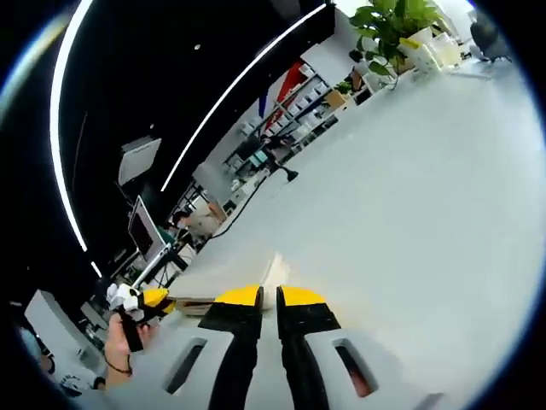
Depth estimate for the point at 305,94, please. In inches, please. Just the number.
161.2
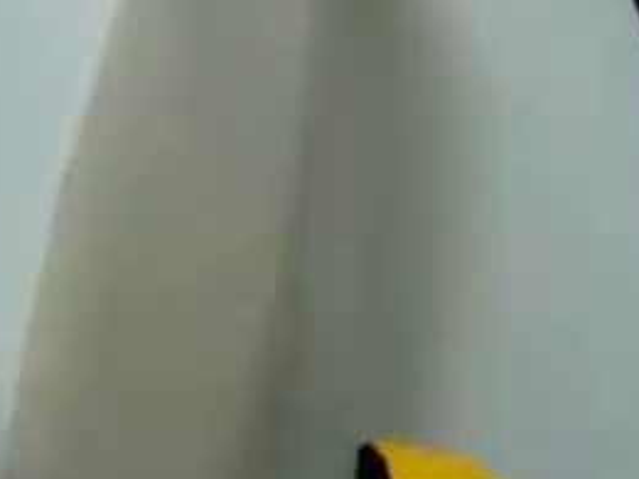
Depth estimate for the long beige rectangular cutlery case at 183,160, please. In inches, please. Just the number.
4.2
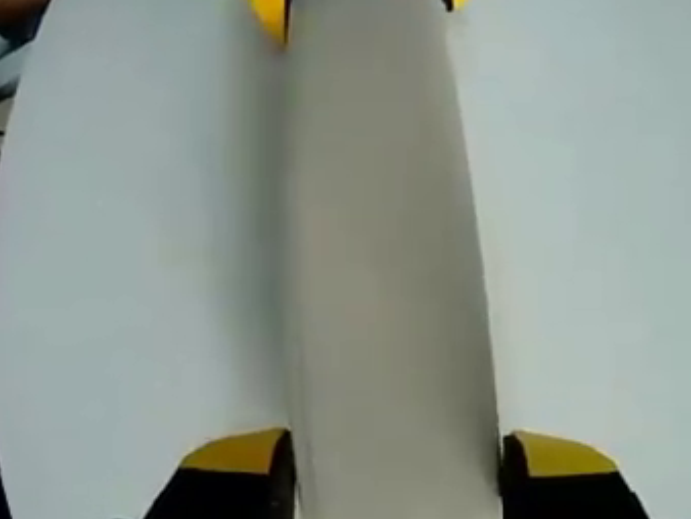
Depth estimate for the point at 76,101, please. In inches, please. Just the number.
7.3
